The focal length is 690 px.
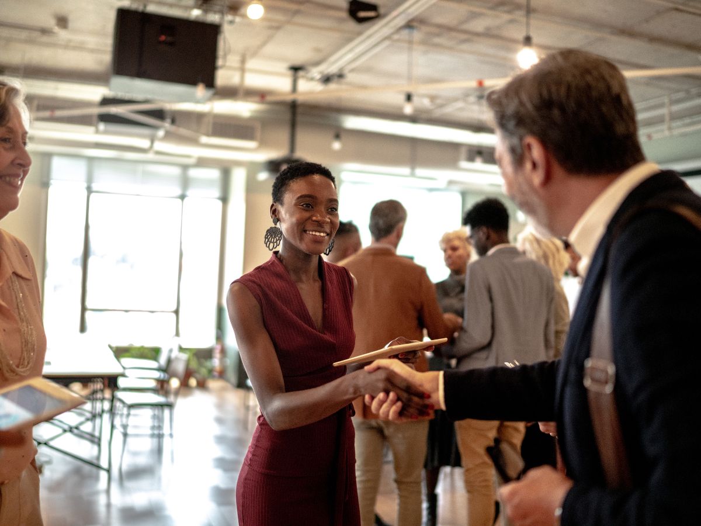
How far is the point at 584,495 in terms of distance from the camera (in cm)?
94

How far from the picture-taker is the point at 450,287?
4539mm

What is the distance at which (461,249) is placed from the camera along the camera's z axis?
4.71 metres

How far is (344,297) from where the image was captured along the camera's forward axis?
2.19 metres

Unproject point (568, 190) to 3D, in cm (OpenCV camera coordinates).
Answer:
(34, -11, 108)

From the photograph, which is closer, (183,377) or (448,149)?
(183,377)

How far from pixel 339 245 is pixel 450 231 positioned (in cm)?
88

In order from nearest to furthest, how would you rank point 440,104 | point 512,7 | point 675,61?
point 512,7 → point 675,61 → point 440,104

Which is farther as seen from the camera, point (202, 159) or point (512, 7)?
point (202, 159)

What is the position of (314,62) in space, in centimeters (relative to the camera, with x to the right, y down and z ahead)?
(-45, -249, 857)

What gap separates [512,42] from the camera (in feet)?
24.6

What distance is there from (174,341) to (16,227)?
151 inches

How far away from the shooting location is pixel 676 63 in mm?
8070

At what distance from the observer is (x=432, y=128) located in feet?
36.3

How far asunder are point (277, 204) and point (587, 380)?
1.38 m

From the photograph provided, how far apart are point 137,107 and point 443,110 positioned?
4.69 m

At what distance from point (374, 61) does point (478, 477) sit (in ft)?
19.6

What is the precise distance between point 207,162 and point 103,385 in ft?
17.9

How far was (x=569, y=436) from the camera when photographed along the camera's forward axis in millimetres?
1037

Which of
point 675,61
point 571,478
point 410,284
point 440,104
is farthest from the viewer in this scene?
point 440,104

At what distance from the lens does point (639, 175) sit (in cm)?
102

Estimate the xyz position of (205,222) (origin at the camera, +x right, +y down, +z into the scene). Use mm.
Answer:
(-2465, -682, 11758)

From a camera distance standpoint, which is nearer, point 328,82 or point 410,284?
point 410,284
